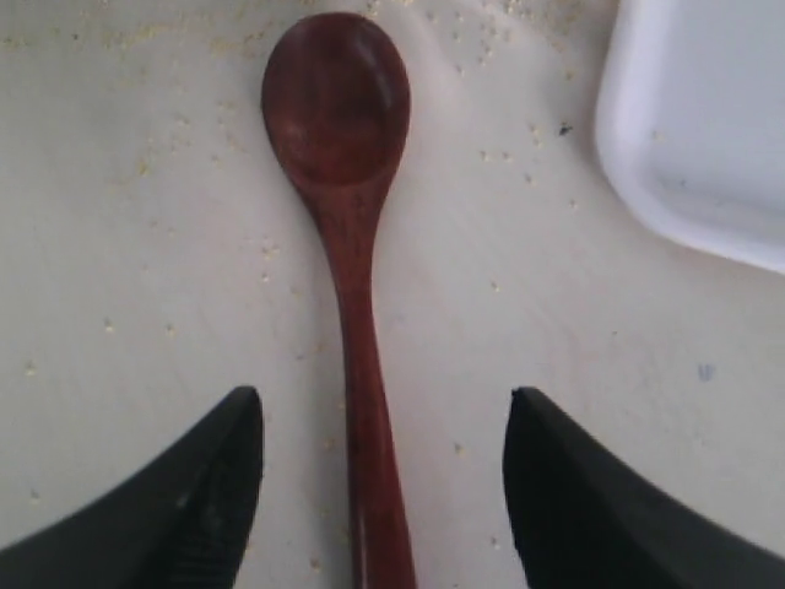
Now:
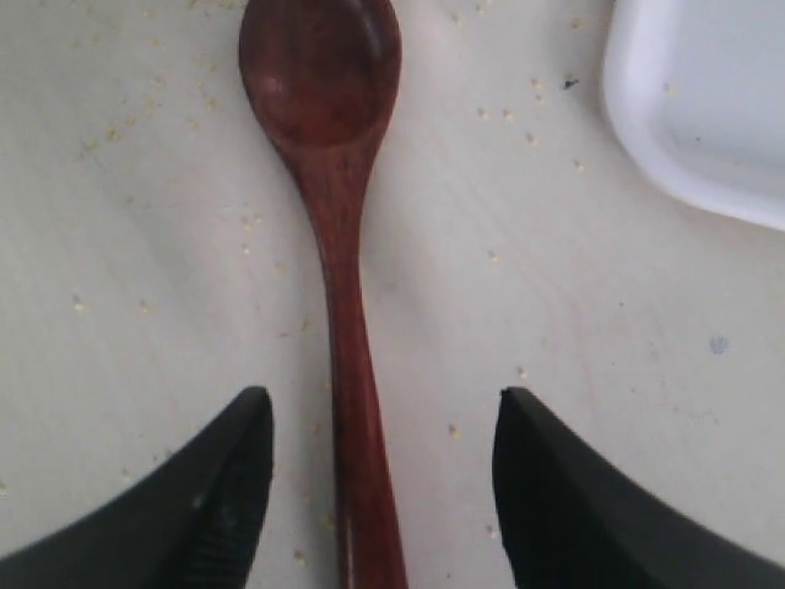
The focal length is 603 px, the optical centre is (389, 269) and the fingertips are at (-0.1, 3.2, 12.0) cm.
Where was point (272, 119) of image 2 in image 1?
[292, 161]
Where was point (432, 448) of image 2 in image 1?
[440, 466]
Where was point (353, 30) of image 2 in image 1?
[367, 82]
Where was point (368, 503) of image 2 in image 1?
[381, 516]
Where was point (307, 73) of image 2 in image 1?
[324, 119]
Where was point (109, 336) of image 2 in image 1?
[137, 355]
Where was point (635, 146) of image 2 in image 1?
[625, 189]
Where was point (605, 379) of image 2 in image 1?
[600, 402]
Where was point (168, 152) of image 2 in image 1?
[195, 188]
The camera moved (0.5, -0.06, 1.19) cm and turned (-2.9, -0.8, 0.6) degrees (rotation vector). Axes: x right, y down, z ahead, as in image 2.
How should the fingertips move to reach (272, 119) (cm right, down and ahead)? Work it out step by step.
Same point in image 1: (292, 161)
Lens distortion: small
With the camera's turn undone = (292, 161) rotated by (2.9, 0.8, -0.6) degrees = (298, 130)
Shift in x = 298 - 272 = 26 px
Pixels from centre = 298 - 389 = -91 px
Depth = (focal length * move right - pixels from centre * move ahead) / shift = (603 * 0.5 - (-91) * 1.19) / 26 = (301.5 - (-108.29)) / 26 = 409.79 / 26 = 15.8 cm
Right of the camera = (x - centre x) * depth / focal length = (272 - 389) * 15.8 / 603 = -3.1 cm
Down from the camera = (y - centre y) * depth / focal length = (119 - 269) * 15.8 / 603 = -3.9 cm
Offset = (right, down, depth) - fingertips = (-3.1, -3.9, 15.8) - (-0.1, 3.2, 12.0) = (-3.0, -7.1, 3.8) cm
Between the fingers? no
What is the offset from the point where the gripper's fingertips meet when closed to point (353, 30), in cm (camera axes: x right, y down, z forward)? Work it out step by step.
Same point in image 1: (367, 82)
Lens distortion: small
With the camera's turn undone = (367, 82) rotated by (2.9, 0.8, -0.6) degrees = (373, 48)
Shift in x = 373 - 353 = 20 px
Pixels from centre = 373 - 389 = -16 px
Depth = (focal length * move right - pixels from centre * move ahead) / shift = (603 * 0.5 - (-16) * 1.19) / 20 = (301.5 - (-19.04)) / 20 = 320.54 / 20 = 16.0 cm
Right of the camera = (x - centre x) * depth / focal length = (353 - 389) * 16.0 / 603 = -1.0 cm
Down from the camera = (y - centre y) * depth / focal length = (30 - 269) * 16.0 / 603 = -6.3 cm
Offset = (right, down, depth) - fingertips = (-1.0, -6.3, 16.0) - (-0.1, 3.2, 12.0) = (-0.9, -9.5, 4.0) cm
Between the fingers? no
